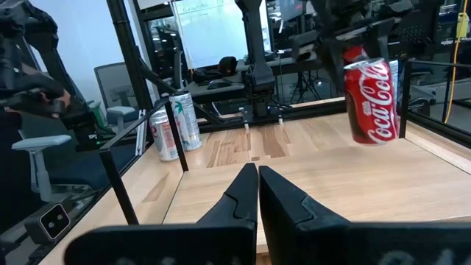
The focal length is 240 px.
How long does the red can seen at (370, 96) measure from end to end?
~5.0 inches
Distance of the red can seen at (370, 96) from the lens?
~13.7 inches
